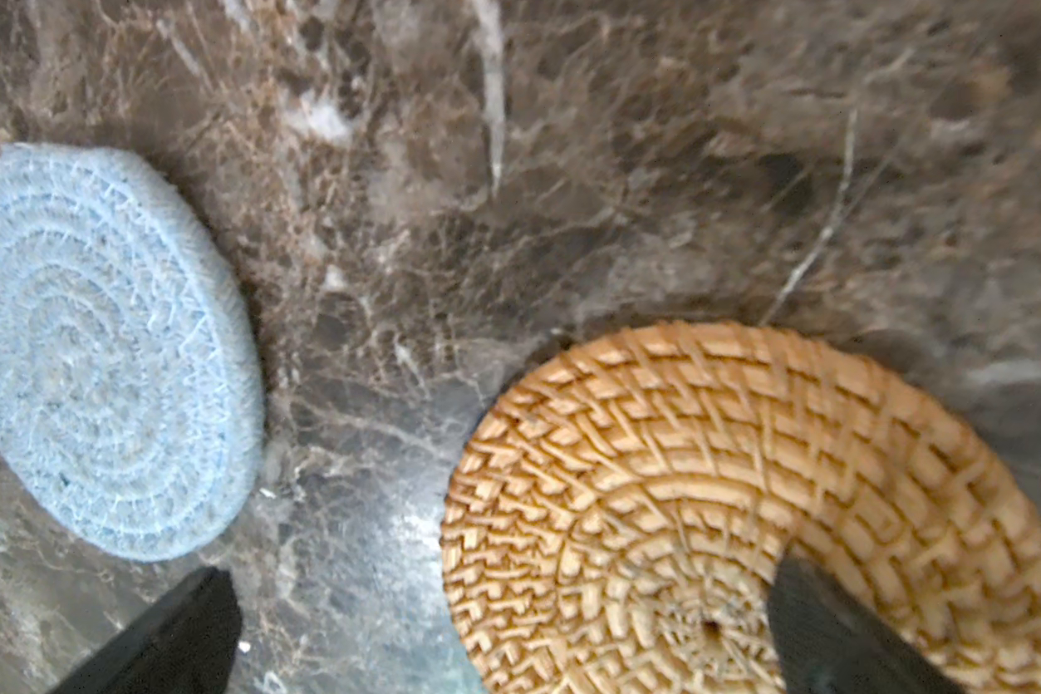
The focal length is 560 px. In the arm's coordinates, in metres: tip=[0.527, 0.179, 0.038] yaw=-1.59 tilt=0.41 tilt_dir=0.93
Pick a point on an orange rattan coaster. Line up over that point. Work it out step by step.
Orange rattan coaster: at (744, 514)
Going straight down, the gripper lands at: (534, 533)
Offset right in the image ≈ 0.037 m
Offset up in the image ≈ 0.013 m
Image right, in the arm's axes = (cos(yaw), sin(yaw)) = (cos(-1.59), sin(-1.59)) = (-0.019, -1.000)
Image up, in the arm's axes = (-sin(yaw), cos(yaw)) = (1.000, -0.019)
Move = offset right × image right + offset up × image up = 0.037 × (-0.019, -1.000) + 0.013 × (1.000, -0.019) = (0.012, -0.037) m
New position = tip + move = (0.527, 0.179) + (0.012, -0.037) = (0.539, 0.142) m
Distance to move = √(0.012² + (-0.037)²) = 0.039 m
Lined up already (within 0.02 m)? 0.039 ≥ 0.02, so no
